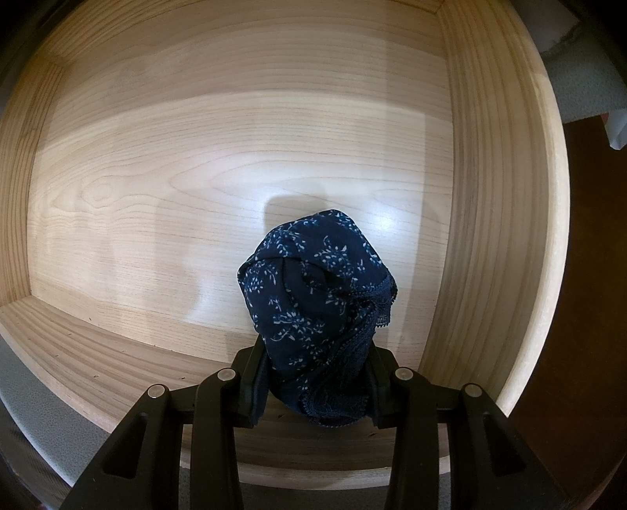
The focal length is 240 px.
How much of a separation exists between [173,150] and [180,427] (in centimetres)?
14.9

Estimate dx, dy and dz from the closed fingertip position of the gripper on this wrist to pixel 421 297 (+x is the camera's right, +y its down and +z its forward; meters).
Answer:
(0.068, -0.016, 0.013)

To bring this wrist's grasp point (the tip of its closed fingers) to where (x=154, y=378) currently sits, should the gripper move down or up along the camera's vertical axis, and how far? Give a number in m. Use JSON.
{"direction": "down", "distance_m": 0.035}

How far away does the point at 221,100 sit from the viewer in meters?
0.116

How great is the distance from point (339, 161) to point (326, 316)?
0.086 meters

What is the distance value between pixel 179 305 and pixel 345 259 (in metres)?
0.114

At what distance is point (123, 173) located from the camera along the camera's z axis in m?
0.122

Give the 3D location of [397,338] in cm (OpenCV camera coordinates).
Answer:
(5.5, 4.8, 14.8)

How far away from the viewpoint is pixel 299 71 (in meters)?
0.113

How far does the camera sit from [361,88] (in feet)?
0.382

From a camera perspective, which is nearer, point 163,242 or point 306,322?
point 306,322

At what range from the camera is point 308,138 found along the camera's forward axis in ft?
0.404

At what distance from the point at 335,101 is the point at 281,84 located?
0.111ft

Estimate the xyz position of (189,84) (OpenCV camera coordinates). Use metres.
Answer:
(-0.082, -0.121, 0.112)

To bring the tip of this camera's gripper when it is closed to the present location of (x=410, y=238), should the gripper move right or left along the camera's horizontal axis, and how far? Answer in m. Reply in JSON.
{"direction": "right", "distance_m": 0.057}

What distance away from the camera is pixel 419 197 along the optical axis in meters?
0.130

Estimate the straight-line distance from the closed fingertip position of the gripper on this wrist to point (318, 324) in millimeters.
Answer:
43

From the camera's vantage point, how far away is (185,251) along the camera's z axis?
5.26 inches

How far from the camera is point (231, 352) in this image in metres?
0.146

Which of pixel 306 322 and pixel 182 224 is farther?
pixel 182 224

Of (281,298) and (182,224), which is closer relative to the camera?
(281,298)

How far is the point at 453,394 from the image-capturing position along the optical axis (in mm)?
71

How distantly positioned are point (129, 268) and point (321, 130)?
6.10 inches

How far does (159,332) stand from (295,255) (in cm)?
12.7

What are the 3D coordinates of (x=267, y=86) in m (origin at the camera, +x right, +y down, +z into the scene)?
(-0.027, -0.108, 0.115)
